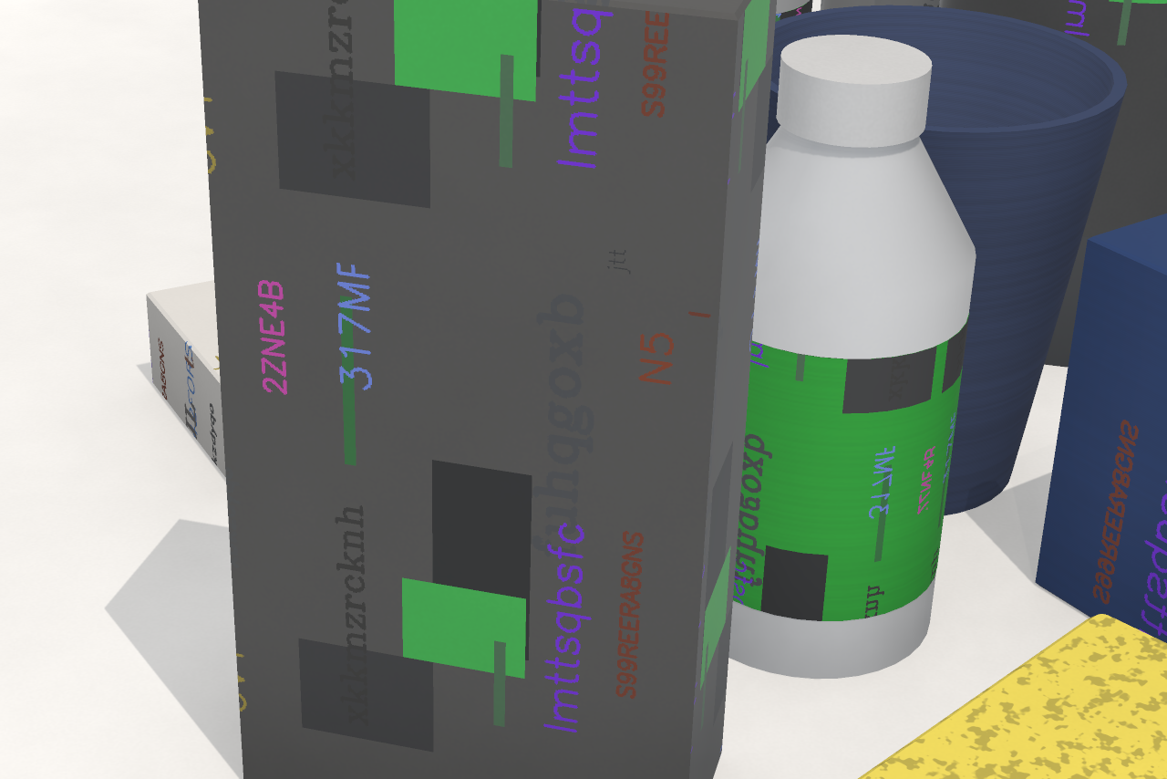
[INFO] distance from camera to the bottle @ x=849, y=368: 42.1 centimeters
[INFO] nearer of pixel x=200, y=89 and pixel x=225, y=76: Pixel x=225, y=76
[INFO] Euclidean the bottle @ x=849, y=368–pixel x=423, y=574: 9.8 centimeters
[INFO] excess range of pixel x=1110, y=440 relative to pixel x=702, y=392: 10.7 centimeters
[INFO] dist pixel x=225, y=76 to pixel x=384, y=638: 11.0 centimeters
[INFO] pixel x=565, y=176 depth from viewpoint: 34.1 centimeters
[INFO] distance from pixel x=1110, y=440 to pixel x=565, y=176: 17.3 centimeters
